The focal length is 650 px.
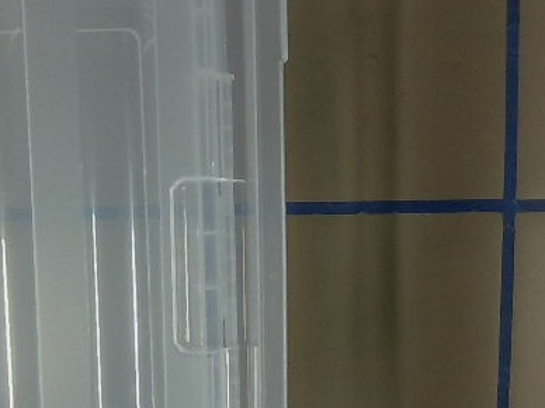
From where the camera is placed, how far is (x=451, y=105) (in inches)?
20.36

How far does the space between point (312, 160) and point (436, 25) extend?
0.136 metres

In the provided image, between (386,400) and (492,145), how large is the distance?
21.4 cm

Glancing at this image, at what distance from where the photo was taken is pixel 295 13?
49.8 centimetres

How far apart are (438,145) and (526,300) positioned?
0.464 ft

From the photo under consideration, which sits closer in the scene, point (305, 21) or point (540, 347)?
point (305, 21)

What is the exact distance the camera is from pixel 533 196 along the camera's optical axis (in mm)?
528

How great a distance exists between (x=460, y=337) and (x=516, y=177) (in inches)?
5.16

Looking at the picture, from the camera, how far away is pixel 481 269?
0.524 metres

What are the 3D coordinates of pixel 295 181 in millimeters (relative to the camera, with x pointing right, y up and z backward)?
(17, 17, -502)

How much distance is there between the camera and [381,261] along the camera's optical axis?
1.683 ft

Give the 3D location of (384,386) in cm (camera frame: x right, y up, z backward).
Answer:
(8.7, -14.4, -51.6)

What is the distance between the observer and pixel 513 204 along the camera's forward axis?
526mm

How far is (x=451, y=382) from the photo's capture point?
524 mm

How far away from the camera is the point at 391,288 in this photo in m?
0.515

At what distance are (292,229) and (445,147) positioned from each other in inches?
5.20

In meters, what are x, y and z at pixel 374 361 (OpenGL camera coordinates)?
(0.079, -0.123, -0.515)

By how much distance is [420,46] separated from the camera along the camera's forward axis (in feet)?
1.681

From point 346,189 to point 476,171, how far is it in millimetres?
102
